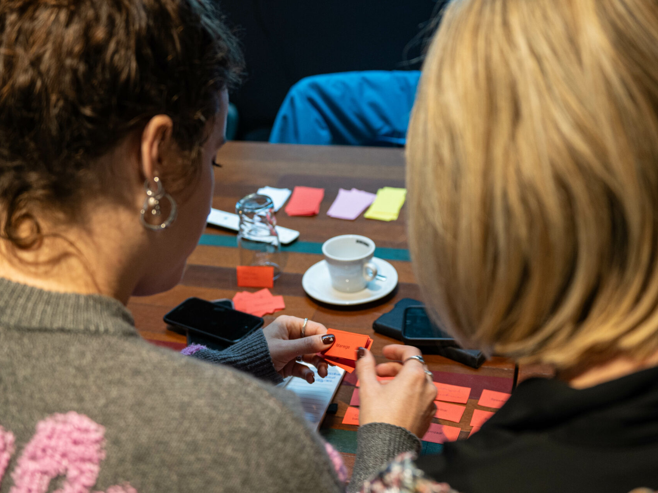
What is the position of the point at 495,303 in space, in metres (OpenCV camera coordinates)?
(0.18, 0.06, 0.63)

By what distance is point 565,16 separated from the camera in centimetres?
55

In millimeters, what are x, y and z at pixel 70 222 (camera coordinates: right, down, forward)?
(-326, -31, 734)

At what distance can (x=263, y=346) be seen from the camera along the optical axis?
43.4 inches

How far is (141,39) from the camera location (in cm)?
68

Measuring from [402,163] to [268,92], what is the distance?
223 centimetres

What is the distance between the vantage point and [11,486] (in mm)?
641

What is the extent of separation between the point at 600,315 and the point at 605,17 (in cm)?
29

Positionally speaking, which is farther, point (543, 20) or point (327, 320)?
point (327, 320)

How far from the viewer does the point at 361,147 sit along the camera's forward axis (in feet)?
7.00

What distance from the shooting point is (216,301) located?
1353mm

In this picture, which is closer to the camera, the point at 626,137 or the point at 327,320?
the point at 626,137

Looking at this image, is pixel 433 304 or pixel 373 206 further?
pixel 373 206

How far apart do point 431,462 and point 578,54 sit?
44 cm

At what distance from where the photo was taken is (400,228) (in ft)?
5.37

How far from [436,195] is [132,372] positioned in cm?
39

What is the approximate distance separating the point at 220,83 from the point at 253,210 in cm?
69

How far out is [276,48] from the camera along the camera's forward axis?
388 centimetres

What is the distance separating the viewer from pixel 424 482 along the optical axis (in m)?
0.60

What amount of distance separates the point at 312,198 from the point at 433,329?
753 millimetres

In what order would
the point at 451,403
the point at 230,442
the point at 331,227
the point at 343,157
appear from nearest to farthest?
the point at 230,442, the point at 451,403, the point at 331,227, the point at 343,157

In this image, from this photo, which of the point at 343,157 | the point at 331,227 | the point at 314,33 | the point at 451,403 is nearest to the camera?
the point at 451,403

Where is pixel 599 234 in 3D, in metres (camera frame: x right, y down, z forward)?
(0.26, -0.01, 0.55)
